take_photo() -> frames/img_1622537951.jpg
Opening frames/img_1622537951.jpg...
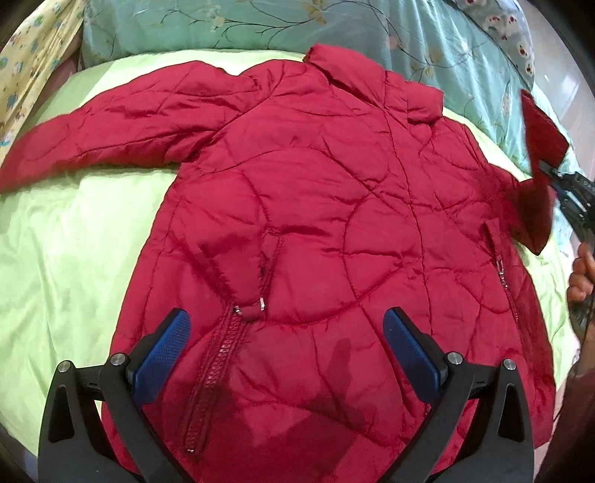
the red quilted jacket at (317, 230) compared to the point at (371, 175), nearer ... the red quilted jacket at (317, 230)
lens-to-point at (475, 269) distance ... 19.8 cm
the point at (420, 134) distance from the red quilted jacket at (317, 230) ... 27.7 cm
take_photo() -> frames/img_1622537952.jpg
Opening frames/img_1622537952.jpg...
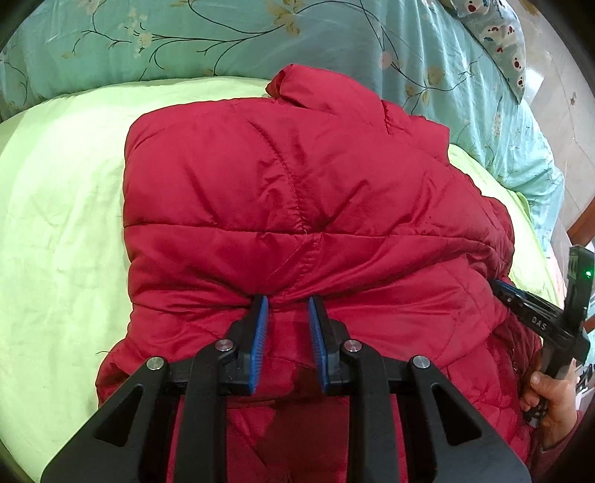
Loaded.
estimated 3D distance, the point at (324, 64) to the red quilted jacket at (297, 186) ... 25.3 cm
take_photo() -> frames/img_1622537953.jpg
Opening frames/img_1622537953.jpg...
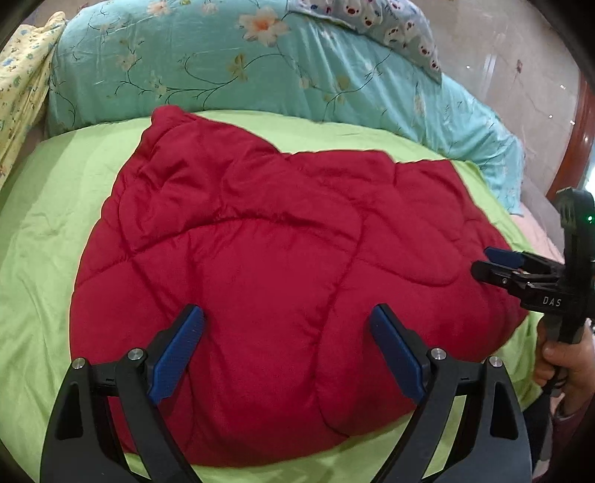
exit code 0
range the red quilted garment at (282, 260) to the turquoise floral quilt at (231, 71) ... 47.4 cm
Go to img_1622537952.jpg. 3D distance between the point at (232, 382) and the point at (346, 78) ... 29.3 cm
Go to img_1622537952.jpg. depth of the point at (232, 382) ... 6.3 cm
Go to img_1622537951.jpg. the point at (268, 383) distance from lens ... 12.4 cm
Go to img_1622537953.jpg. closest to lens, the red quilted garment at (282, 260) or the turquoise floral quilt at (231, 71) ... the red quilted garment
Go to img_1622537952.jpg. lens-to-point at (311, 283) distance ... 11.8 cm
